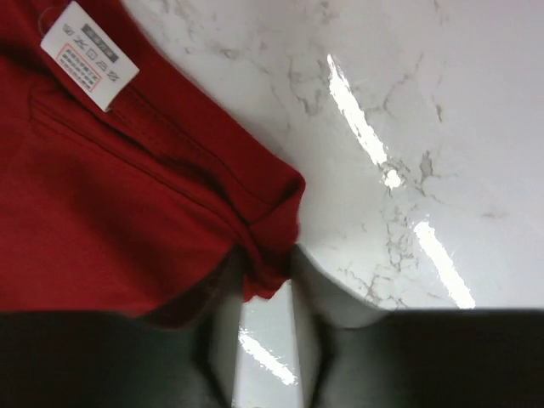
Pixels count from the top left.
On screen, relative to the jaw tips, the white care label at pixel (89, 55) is higher.
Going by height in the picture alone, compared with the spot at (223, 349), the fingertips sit higher.
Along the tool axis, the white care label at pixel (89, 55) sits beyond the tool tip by 2.8 centimeters.
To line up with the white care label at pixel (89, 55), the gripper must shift left.
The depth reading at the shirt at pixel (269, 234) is 14.2 centimeters.
